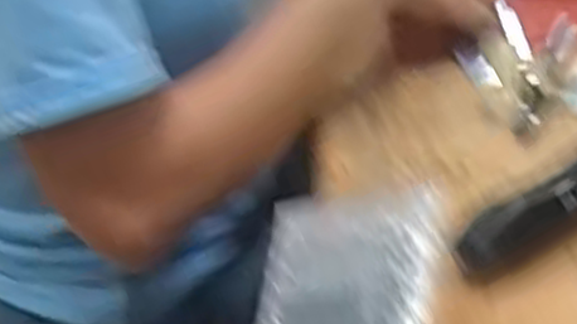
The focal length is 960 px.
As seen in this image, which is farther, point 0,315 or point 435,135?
point 0,315

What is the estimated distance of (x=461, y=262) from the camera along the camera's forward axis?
0.508 meters

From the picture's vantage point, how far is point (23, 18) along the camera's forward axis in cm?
49.5

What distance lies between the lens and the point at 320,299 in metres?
0.428

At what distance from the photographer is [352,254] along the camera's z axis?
0.431 meters

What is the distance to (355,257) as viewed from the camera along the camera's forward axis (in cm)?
42.8

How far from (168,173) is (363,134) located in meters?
0.148

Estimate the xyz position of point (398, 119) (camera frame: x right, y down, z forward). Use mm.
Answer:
(72, -28, 623)

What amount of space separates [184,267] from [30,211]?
114mm

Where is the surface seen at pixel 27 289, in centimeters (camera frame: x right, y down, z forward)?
(-18.6, 9.1, 71.0)

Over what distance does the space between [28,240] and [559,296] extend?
1.239ft

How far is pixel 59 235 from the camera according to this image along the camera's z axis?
2.221ft

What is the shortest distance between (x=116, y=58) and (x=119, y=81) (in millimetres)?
12

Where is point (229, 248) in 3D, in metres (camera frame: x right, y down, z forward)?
(-0.043, 0.065, 0.723)

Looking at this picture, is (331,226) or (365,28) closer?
(331,226)

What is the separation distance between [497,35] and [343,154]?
149mm

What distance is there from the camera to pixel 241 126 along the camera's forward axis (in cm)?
54.7

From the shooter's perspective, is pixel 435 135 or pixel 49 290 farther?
pixel 49 290

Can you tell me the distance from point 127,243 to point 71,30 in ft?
0.430

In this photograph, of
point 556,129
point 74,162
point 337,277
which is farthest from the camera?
point 556,129

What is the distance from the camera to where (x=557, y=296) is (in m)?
0.496

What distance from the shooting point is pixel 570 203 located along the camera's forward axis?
51.5cm

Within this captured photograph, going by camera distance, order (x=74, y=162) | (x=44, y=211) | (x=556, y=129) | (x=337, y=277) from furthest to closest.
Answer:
(x=44, y=211) > (x=556, y=129) > (x=74, y=162) > (x=337, y=277)
